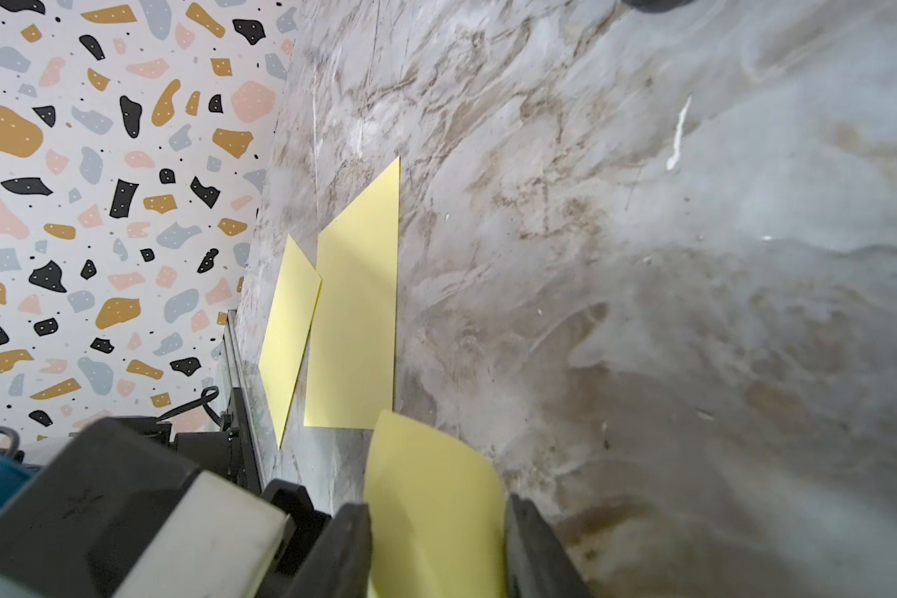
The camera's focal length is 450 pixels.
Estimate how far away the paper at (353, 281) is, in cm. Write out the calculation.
Actual size ≈ 14.4 cm
Edges: (347, 427), (357, 196)
Size in the image = √((357 − 347)² + (427 − 196)²) = 231 px
Depth = focal length × actual size / size in the image = 450 × 14.4 / 231 = 28.1 cm
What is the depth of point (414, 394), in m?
0.21
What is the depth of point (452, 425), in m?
0.18
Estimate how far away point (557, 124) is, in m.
0.16
